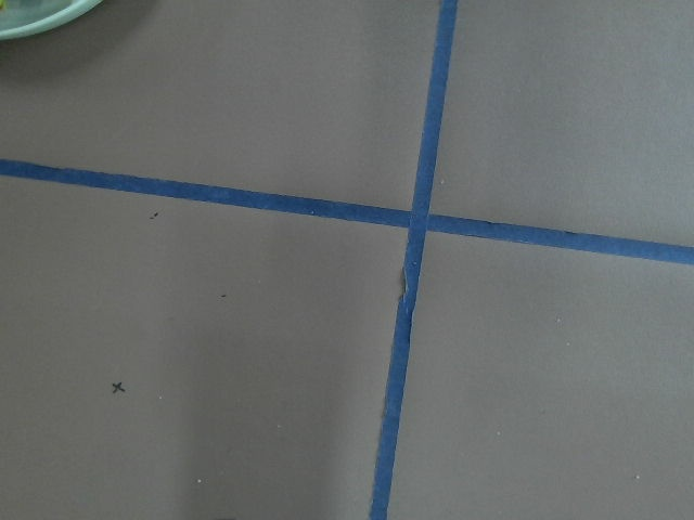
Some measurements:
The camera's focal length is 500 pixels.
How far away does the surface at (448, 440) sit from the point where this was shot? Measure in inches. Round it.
~12 inches
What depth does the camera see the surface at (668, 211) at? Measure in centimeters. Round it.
~29 centimeters
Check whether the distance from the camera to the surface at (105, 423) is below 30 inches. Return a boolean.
true
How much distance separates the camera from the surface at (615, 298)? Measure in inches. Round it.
~11 inches
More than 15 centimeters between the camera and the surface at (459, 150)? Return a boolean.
true
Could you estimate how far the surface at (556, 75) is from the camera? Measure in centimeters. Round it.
~30 centimeters
